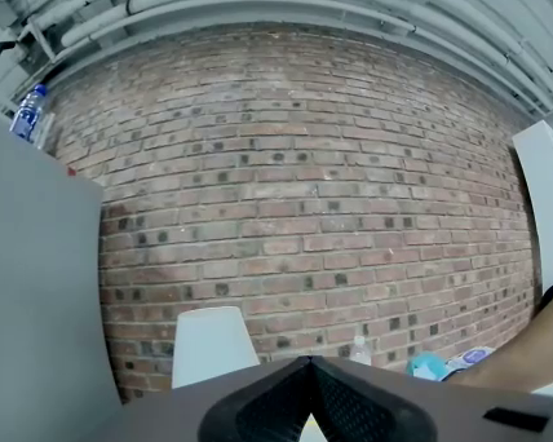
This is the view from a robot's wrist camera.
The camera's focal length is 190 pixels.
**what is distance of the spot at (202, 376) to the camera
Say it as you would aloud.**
Thirty-one centimetres.

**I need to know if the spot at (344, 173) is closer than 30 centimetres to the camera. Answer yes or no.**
No.

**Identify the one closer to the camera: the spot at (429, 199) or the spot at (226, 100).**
The spot at (429, 199).

